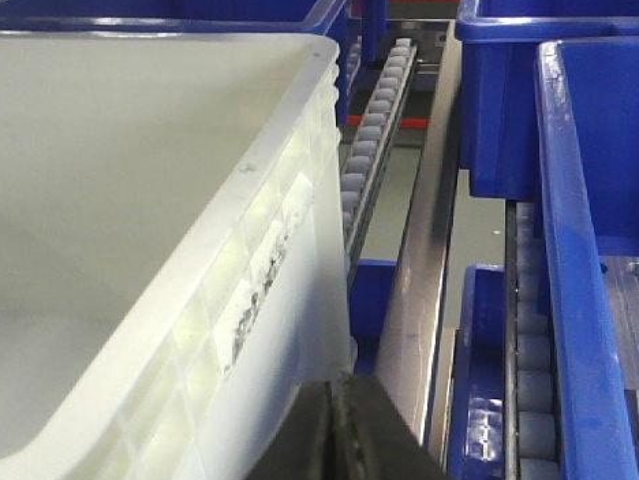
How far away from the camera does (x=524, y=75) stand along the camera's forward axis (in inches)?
21.49

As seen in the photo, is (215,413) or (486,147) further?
(486,147)

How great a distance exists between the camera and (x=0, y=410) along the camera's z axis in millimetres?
453

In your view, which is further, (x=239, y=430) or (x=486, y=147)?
(x=486, y=147)

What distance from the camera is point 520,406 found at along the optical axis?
43.9 centimetres

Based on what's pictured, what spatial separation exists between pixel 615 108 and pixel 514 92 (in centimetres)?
8.2

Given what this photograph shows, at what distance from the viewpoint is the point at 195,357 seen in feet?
0.694

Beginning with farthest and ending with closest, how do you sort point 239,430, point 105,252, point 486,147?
point 486,147, point 105,252, point 239,430

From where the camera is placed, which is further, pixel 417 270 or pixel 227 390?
pixel 417 270

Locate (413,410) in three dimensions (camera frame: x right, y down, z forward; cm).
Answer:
(5.6, 10.2, 40.4)

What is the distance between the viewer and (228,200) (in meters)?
0.240

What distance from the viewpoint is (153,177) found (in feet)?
1.425

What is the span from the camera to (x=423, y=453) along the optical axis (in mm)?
90

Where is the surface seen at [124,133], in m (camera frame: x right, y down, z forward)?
(-0.118, -0.065, 0.417)

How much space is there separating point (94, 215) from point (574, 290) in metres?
0.325

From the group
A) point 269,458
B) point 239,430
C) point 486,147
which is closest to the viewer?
point 269,458

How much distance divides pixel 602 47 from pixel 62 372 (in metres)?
0.445

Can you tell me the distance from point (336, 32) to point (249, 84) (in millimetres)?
302

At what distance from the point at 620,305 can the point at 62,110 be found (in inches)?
15.04

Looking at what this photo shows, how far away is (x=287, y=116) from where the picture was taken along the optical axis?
29.4 centimetres

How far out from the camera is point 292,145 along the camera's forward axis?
28.7 cm

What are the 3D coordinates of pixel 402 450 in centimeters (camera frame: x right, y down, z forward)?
(1.1, 2.8, 9.0)

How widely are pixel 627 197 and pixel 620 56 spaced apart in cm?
11.9
